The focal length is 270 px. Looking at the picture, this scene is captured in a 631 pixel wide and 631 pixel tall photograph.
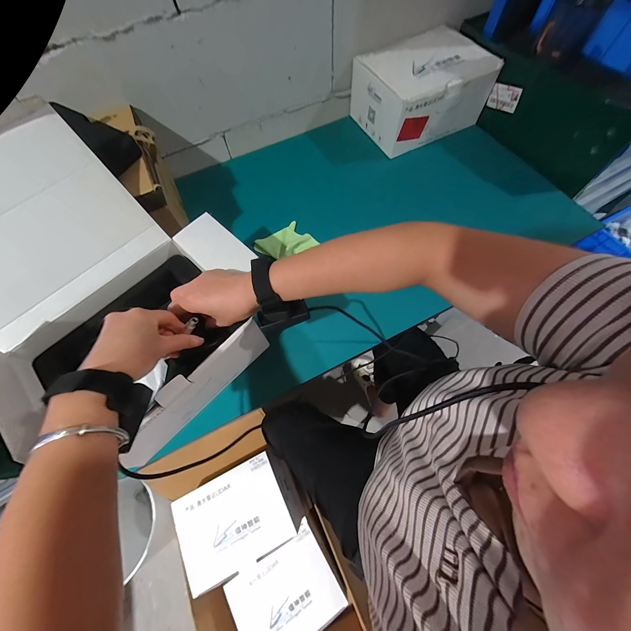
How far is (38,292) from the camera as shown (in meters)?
0.358

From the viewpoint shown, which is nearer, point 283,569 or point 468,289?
point 468,289

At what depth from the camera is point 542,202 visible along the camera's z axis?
0.585 m

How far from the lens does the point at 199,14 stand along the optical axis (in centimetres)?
47.0

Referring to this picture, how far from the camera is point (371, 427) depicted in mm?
1117

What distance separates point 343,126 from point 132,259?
63.1 centimetres

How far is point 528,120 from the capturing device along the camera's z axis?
623 mm

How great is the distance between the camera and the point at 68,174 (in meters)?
0.359

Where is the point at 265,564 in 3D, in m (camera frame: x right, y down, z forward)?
(-0.138, 0.680, 0.725)

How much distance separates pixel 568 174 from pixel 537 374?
1.958ft

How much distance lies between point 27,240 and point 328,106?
0.718 meters

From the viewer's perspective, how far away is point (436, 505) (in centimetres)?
21.5

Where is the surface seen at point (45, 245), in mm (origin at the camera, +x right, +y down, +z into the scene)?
(-366, -95, 361)

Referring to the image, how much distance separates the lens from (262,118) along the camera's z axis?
0.656 meters

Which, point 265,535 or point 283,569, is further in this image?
point 283,569

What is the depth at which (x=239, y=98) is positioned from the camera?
59.3cm

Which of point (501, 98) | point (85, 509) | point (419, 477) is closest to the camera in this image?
point (85, 509)

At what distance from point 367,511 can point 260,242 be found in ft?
1.616

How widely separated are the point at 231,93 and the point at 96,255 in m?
0.462

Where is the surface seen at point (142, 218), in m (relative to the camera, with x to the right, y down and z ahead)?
(-0.267, -0.150, 0.410)

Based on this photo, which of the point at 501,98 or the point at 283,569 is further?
the point at 283,569

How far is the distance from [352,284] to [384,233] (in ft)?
0.221

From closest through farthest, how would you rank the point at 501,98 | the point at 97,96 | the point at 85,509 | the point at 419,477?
the point at 85,509 → the point at 419,477 → the point at 97,96 → the point at 501,98
